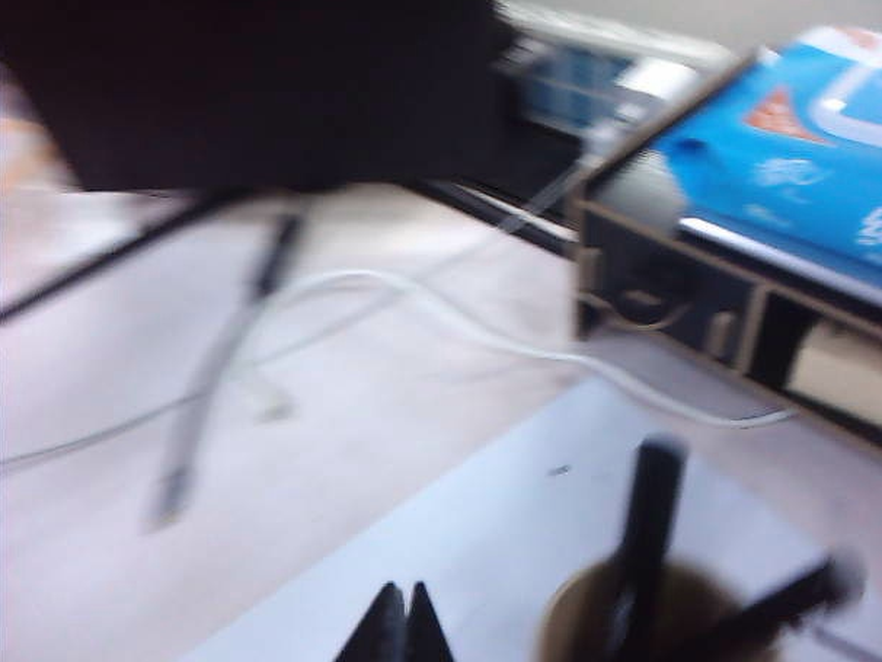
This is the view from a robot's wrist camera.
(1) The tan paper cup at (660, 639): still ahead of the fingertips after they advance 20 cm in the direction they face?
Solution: no
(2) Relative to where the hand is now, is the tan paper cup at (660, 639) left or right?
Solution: right
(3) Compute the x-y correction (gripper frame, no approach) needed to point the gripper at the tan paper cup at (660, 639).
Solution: right: 7.4 cm; down: 13.5 cm
